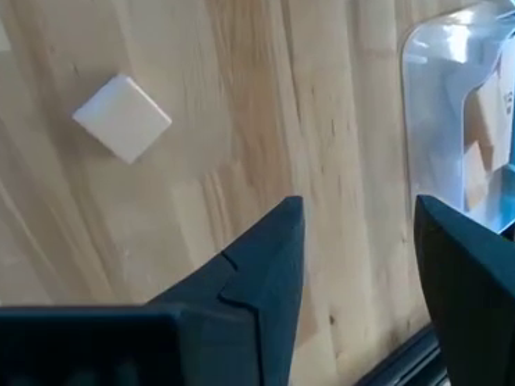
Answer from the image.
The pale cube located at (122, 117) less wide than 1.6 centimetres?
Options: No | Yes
No
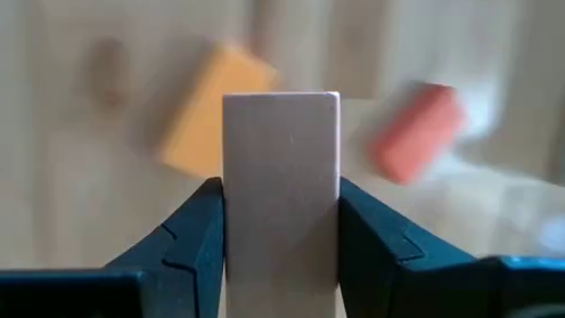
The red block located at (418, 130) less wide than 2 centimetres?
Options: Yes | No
No
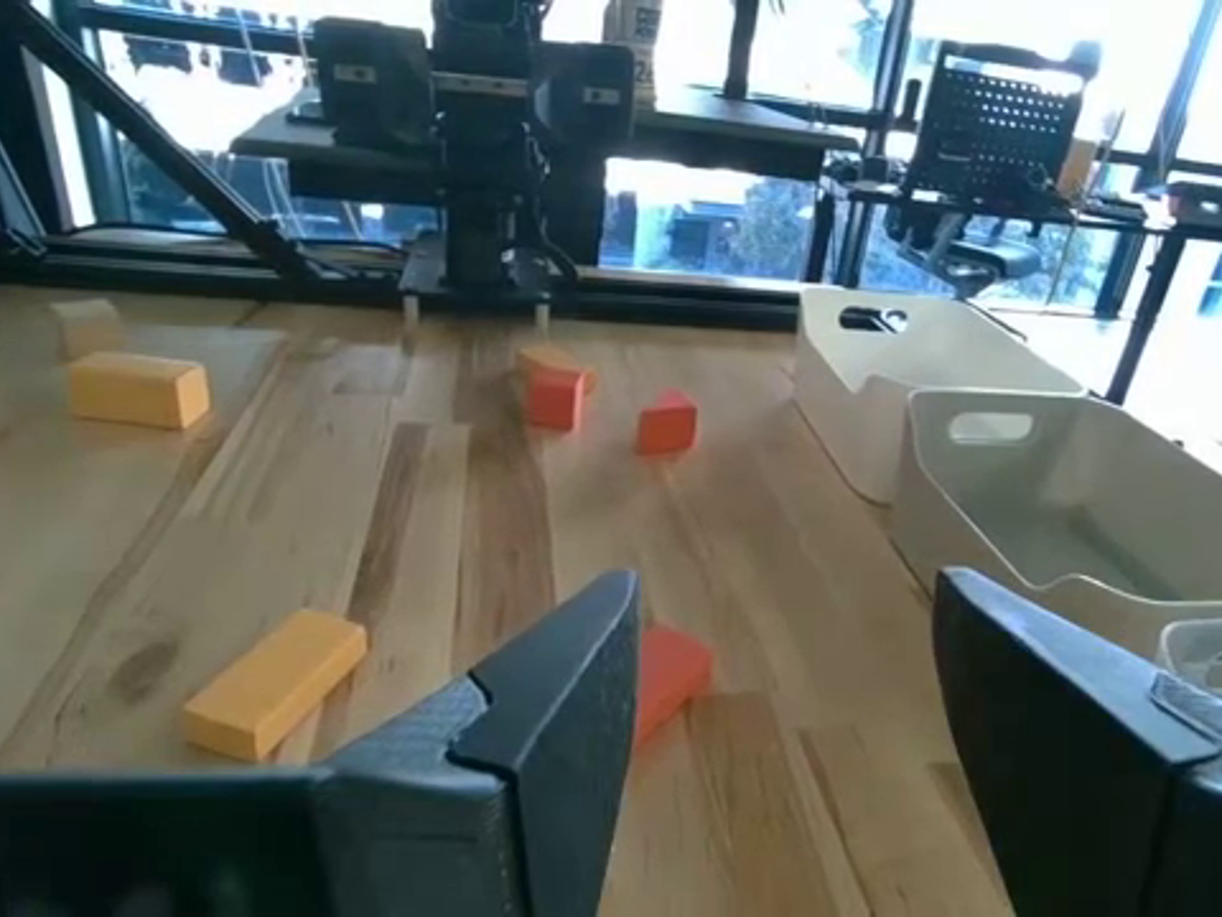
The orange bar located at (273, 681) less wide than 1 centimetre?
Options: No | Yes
No
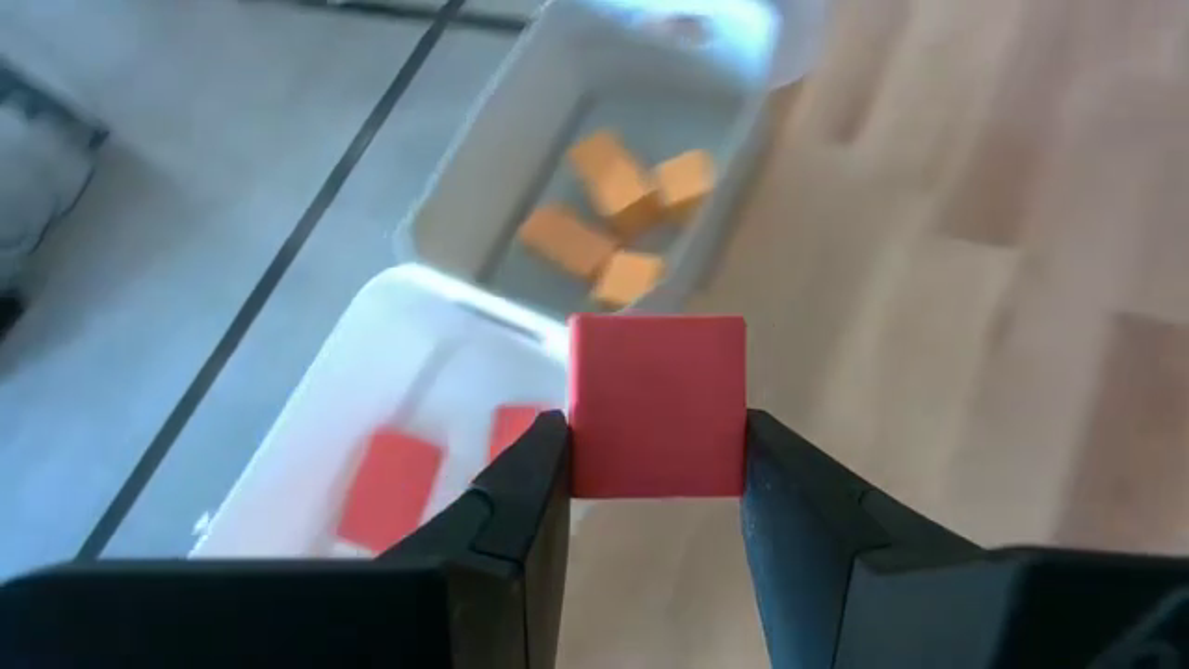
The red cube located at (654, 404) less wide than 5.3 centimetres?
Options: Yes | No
Yes
